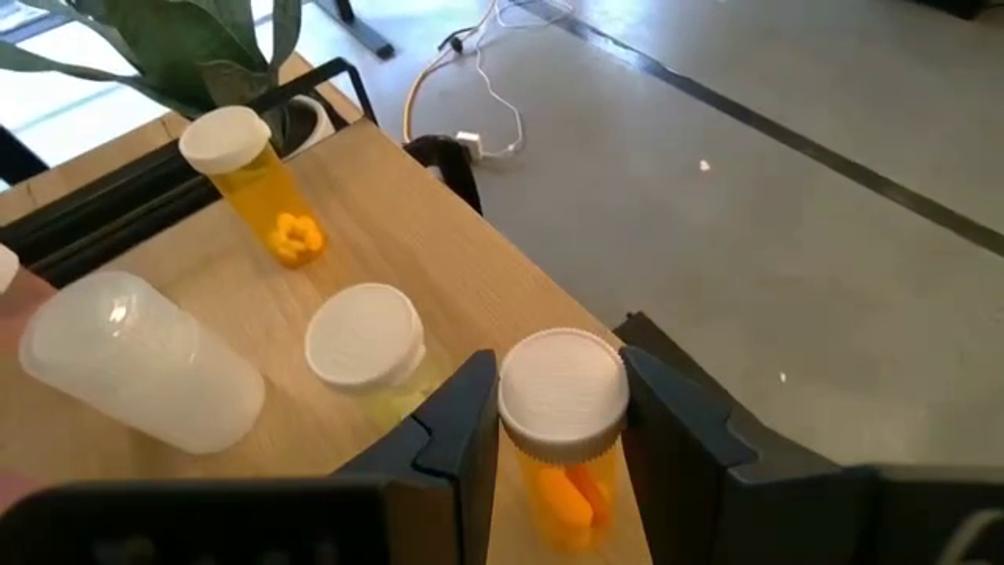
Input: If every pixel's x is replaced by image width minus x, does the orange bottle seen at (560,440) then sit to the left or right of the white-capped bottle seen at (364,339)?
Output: left
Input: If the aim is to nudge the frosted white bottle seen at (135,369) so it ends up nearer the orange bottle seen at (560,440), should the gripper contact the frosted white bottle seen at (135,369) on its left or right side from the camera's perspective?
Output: left
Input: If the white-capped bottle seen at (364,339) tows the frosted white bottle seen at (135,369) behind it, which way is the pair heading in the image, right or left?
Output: right
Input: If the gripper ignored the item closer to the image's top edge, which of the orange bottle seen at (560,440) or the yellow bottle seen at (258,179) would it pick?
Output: the orange bottle
